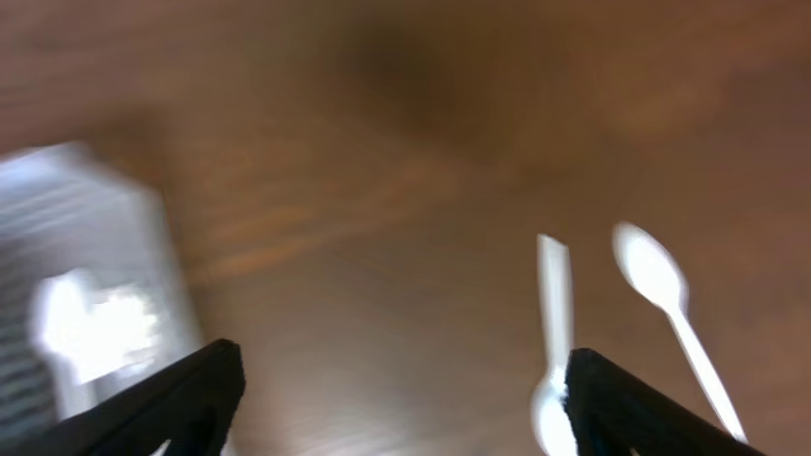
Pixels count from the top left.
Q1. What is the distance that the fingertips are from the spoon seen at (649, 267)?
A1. My estimate: 298 millimeters.

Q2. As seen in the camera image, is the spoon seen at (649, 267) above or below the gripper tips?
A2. In the camera image, the spoon seen at (649, 267) is above the gripper tips.

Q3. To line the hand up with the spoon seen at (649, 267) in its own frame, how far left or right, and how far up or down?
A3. Shift 193 millimeters to the right and 92 millimeters down.

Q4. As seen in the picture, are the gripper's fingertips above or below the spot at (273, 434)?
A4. In the picture, the gripper's fingertips are above the spot at (273, 434).

